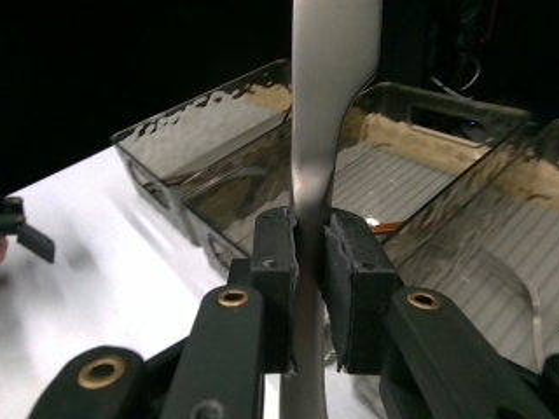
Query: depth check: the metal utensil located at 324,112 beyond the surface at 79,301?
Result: No
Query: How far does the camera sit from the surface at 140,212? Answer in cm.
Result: 43.7cm
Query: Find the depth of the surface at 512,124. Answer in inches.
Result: 13.1in
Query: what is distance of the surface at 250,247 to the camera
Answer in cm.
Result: 35.6cm
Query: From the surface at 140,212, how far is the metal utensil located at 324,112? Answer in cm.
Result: 38.8cm
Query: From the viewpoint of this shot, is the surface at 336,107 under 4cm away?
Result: No
